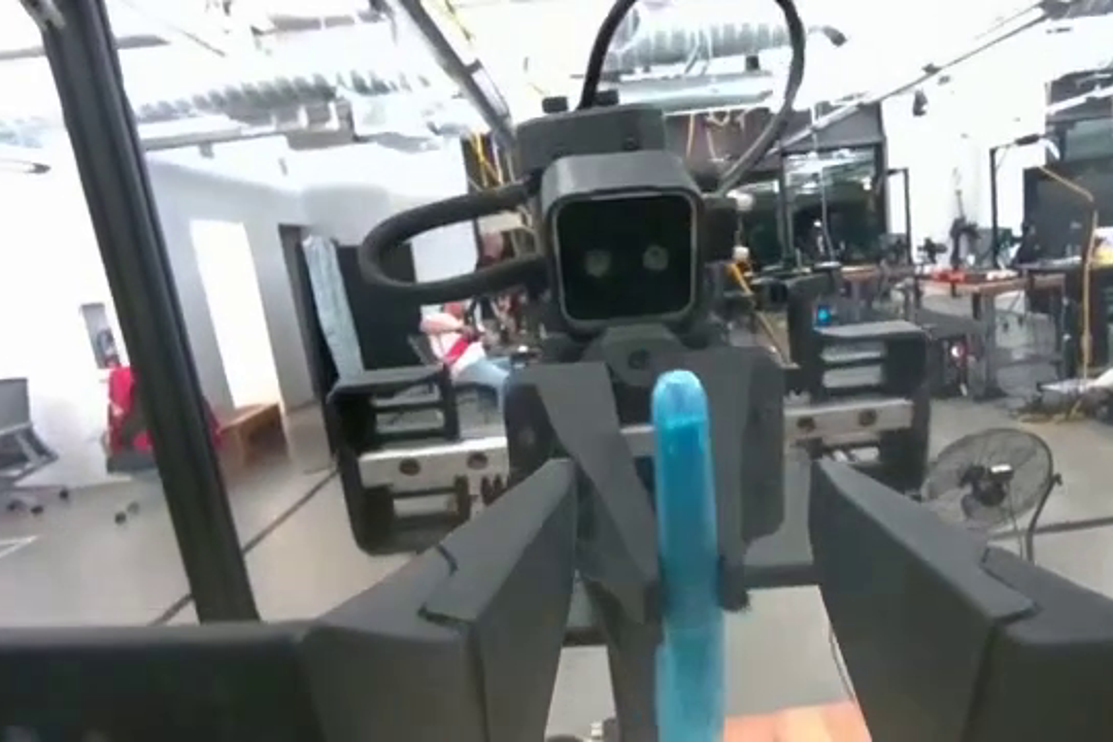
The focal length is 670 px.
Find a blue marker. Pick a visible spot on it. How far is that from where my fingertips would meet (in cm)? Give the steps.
Where the fingertips would meet: at (699, 489), depth ≈ 10.9 cm
Blue marker: at (683, 541), depth ≈ 12.7 cm
Ahead = object depth - fingertip depth = 12.7 - 10.9 = 1.8 cm
Right of the fingertips ≈ -0.1 cm
Down from the fingertips ≈ 1.3 cm
Straight-line distance = √(ahead² + right² + down²) = √(1.8² + (-0.1)² + 1.3²) = 2.2 cm
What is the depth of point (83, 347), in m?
4.926
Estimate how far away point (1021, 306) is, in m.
5.262
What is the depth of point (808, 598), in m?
2.622
